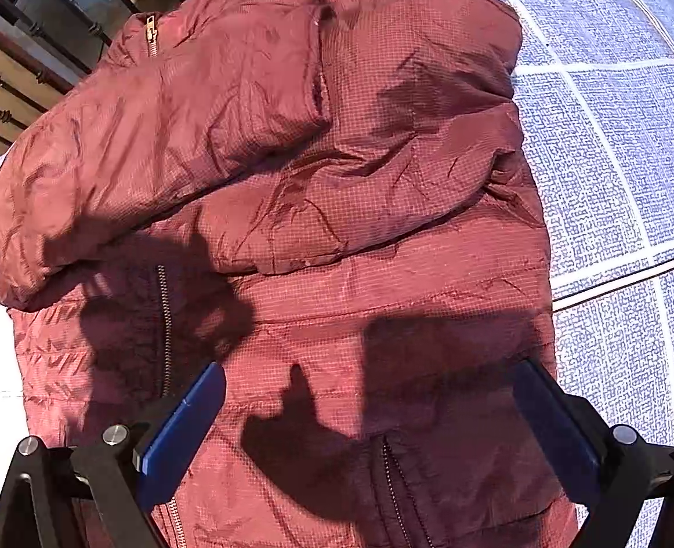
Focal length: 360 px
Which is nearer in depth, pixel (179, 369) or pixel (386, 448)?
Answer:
Pixel (386, 448)
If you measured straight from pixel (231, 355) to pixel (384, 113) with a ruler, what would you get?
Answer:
166 mm
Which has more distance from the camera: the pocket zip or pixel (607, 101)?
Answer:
Pixel (607, 101)
